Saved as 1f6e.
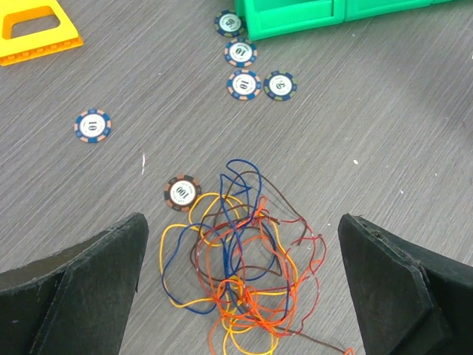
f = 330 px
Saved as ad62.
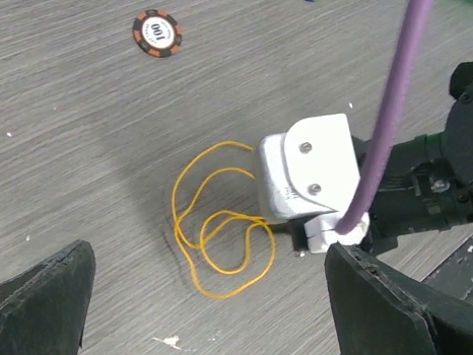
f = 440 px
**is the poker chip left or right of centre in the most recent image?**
left

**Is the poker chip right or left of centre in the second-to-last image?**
left

